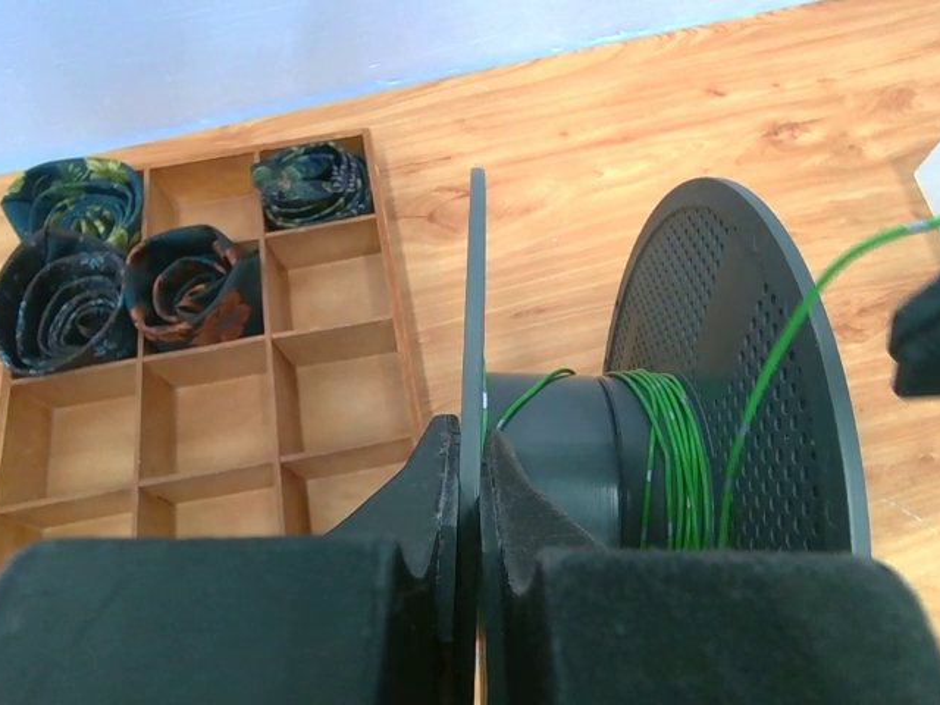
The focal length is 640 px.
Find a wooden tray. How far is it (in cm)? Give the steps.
Position in the image: (231, 439)
Opposite edges: (0, 400), (403, 316)
Size in the image = √((403 - 0)² + (400 - 316)²) = 412 px
Actual size ≈ 26.1 cm
Depth = focal length · actual size / size in the image = 640 · 26.1 / 412 = 40.5 cm
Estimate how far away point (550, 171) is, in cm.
53.5
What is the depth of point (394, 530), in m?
0.084
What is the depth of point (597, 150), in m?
0.544
